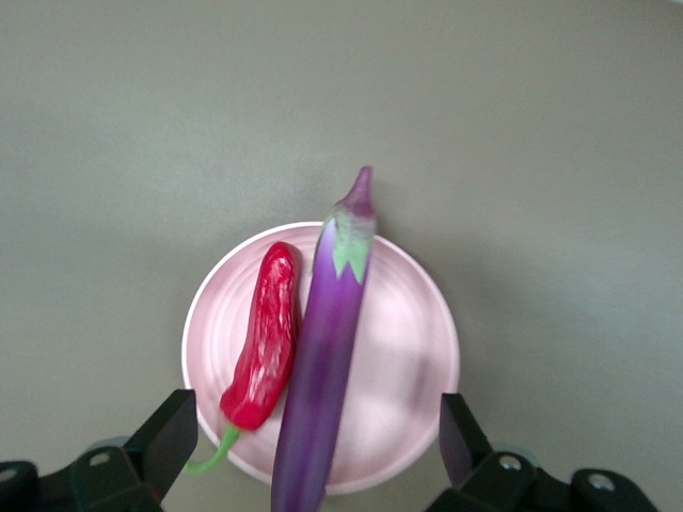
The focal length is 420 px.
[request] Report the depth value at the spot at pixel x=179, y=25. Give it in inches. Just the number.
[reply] 12.3
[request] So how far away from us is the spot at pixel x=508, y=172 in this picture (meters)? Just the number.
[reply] 0.307
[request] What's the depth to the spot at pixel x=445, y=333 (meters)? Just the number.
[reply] 0.294
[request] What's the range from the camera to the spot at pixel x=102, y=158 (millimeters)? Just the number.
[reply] 321
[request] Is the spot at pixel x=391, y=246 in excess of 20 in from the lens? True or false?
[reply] False
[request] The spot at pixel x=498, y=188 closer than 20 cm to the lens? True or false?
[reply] False
